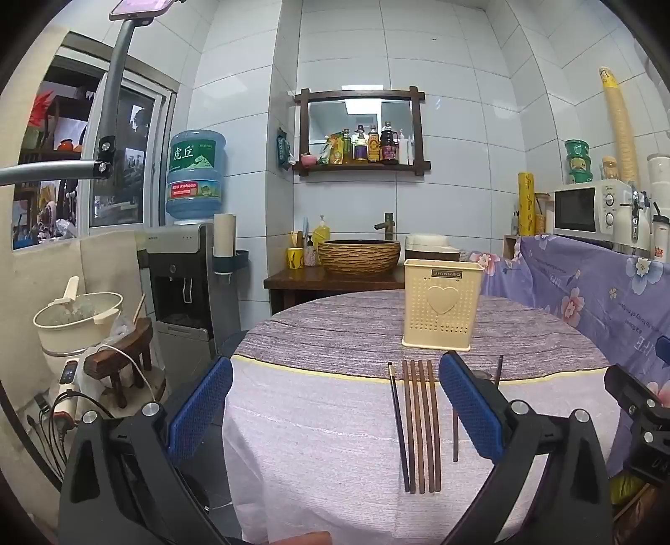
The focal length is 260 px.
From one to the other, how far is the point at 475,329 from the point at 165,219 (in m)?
1.32

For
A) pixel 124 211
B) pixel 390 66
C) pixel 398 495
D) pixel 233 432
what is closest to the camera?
pixel 398 495

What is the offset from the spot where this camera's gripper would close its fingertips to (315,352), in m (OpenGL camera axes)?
(-0.036, -0.093, -0.317)

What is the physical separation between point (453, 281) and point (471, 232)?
3.812 feet

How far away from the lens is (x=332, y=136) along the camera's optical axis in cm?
128.6

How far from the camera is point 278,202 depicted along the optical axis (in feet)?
4.04

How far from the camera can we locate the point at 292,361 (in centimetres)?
41.7

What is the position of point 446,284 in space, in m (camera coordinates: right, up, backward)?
(0.189, -0.005, -0.409)

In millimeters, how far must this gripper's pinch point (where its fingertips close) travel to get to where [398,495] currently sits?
169

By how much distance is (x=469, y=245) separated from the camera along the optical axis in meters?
1.37

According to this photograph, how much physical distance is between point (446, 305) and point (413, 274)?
80mm

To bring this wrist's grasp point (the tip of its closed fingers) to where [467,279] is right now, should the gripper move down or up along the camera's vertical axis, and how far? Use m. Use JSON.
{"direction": "up", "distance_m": 0.038}

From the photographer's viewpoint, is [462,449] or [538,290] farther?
[538,290]

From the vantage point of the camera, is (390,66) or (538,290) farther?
(390,66)

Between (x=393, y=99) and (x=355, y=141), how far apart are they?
0.40 metres

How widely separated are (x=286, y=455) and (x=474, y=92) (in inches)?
75.44

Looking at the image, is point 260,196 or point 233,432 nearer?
point 233,432

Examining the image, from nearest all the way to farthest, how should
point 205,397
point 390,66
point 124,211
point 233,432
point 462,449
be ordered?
1. point 205,397
2. point 462,449
3. point 233,432
4. point 124,211
5. point 390,66

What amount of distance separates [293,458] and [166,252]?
3.165 feet

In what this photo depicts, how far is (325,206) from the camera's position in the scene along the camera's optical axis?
1.45m

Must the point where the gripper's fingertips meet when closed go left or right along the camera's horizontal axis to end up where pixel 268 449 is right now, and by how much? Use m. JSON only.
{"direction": "left", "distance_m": 0.072}

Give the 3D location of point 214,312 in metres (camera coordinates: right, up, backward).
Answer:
(-0.502, -0.130, -0.974)

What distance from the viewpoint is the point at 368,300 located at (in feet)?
2.44

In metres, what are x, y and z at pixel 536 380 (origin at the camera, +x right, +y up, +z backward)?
(0.319, -0.157, -0.292)

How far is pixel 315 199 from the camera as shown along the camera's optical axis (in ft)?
4.74

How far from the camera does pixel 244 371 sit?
0.38 metres

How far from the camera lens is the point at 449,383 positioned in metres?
0.09
